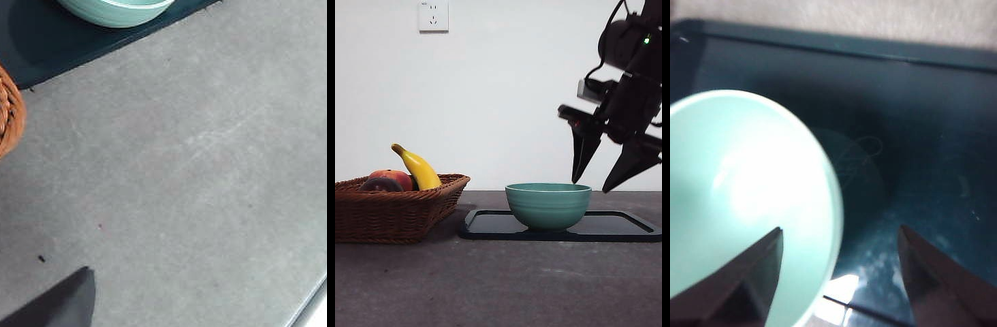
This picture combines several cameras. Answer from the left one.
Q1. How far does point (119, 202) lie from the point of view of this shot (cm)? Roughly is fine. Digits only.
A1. 35

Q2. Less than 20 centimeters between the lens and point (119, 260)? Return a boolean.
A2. false

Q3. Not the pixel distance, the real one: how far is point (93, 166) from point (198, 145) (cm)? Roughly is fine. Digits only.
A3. 9

